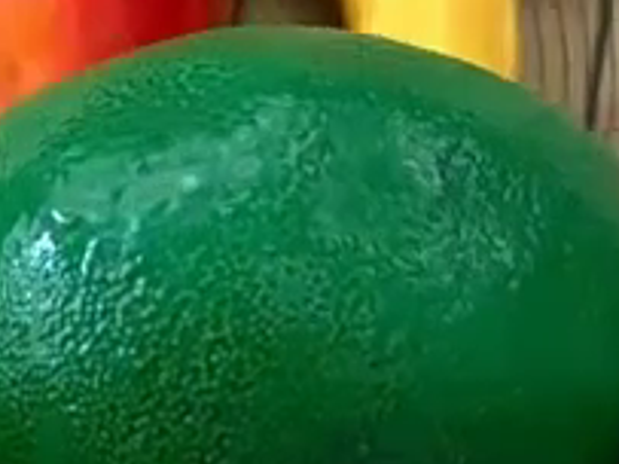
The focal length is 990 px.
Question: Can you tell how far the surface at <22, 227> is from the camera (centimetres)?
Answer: Close to 8.5 centimetres.

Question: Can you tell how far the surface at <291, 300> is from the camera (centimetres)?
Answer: Close to 8.3 centimetres.

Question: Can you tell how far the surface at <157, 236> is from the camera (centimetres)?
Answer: Close to 8.3 centimetres.

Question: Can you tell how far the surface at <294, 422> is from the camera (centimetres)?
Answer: Close to 8.4 centimetres.

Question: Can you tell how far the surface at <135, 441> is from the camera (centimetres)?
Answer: Close to 8.3 centimetres.

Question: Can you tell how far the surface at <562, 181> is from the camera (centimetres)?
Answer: Close to 9.4 centimetres.

